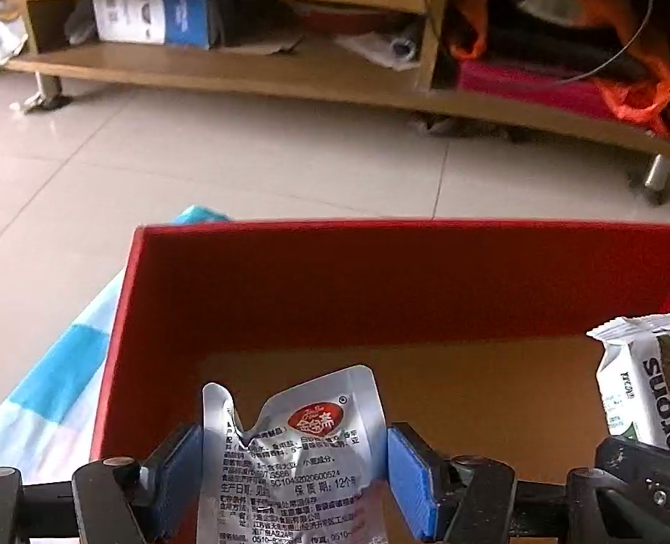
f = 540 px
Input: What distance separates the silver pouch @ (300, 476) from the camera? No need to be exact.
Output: It's 13 centimetres away.
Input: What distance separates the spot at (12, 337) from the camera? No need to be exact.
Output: It's 57 centimetres away.
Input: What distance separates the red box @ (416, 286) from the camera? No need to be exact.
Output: It's 24 centimetres away.
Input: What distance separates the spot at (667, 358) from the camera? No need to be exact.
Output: It's 16 centimetres away.
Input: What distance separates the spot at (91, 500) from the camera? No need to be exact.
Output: It's 8 centimetres away.
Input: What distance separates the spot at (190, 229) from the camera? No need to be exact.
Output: It's 21 centimetres away.
